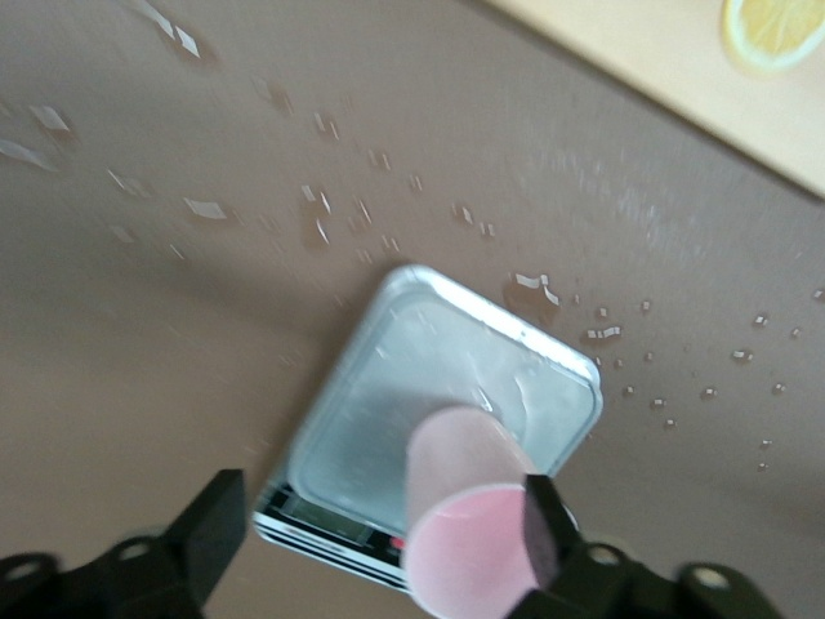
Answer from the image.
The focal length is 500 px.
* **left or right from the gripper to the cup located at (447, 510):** right
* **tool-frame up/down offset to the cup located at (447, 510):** 3 centimeters down
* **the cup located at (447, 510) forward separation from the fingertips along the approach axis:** 5 centimeters
